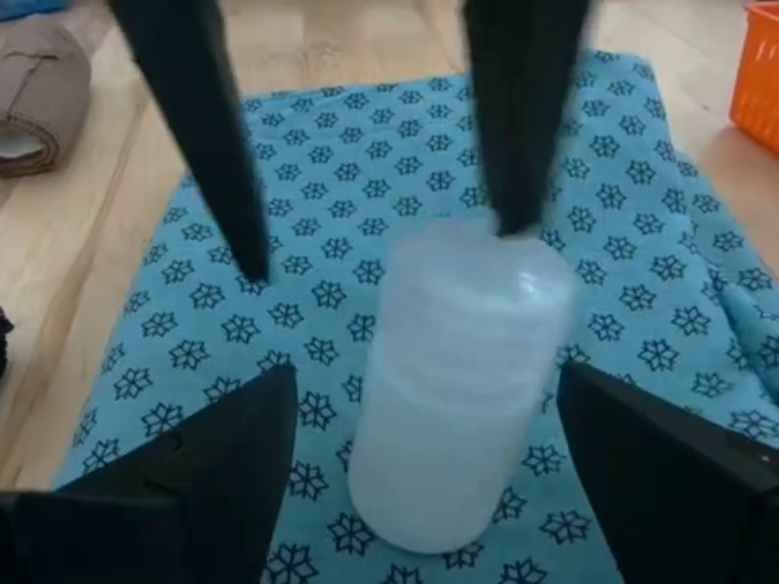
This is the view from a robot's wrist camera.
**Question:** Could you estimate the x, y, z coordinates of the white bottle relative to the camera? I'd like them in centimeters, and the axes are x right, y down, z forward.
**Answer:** (1.5, 0.2, 7.7)

